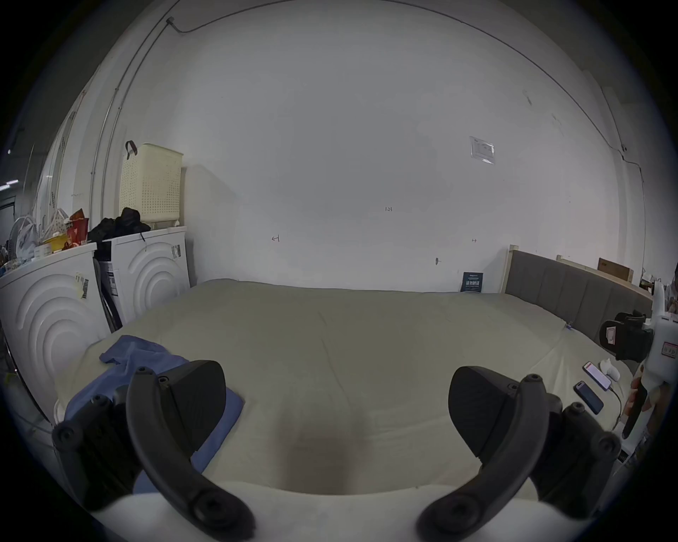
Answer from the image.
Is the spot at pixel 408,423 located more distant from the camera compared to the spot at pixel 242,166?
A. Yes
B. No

B.

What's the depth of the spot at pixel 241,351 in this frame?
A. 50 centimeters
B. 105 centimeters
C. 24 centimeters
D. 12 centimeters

A.

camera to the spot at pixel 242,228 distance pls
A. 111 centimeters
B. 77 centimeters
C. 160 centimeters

A.

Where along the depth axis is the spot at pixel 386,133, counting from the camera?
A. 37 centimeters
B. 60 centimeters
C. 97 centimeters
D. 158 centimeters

C.

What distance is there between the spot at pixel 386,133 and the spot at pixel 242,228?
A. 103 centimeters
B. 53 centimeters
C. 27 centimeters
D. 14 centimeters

A.

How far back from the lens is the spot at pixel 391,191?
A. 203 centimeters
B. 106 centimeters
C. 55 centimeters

B.

